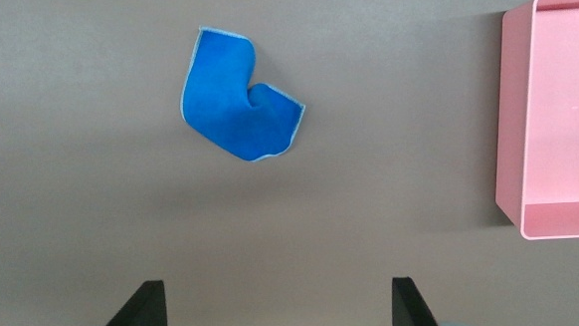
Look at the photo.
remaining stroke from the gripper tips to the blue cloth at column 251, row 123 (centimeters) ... 38.6
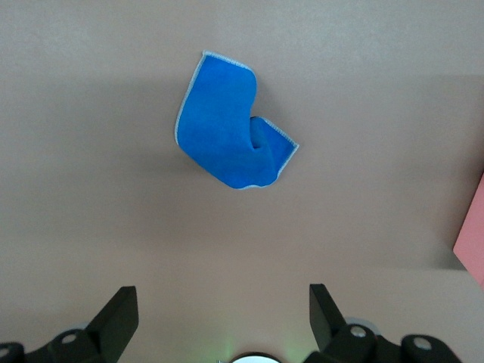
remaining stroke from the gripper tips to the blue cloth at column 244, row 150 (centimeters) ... 23.2
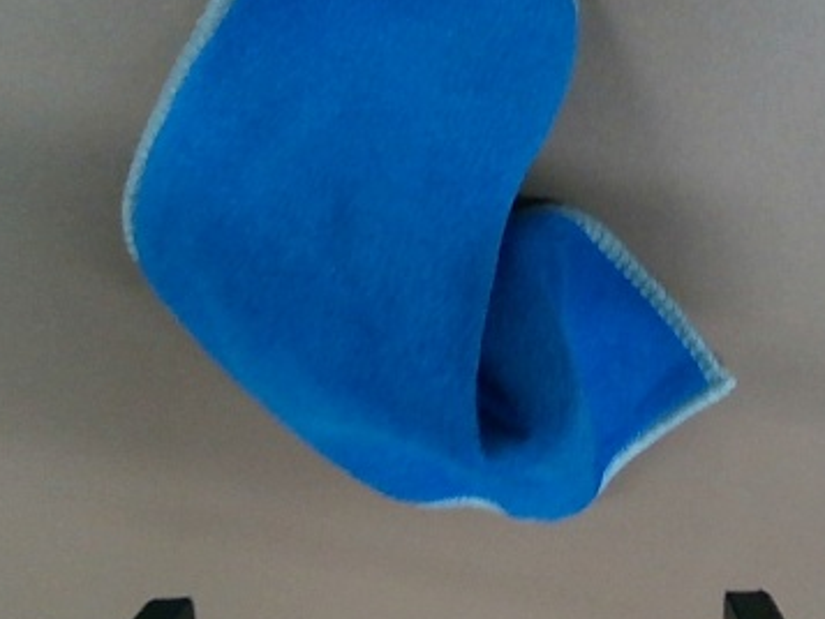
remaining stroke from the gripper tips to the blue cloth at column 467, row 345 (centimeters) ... 4.3
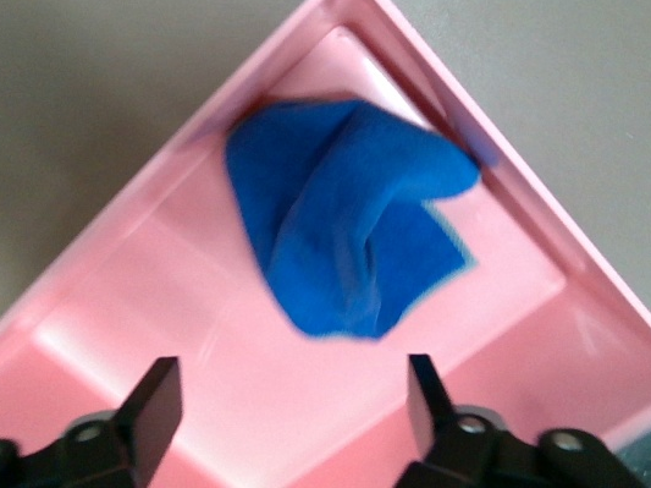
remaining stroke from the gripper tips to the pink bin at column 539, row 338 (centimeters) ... 12.5
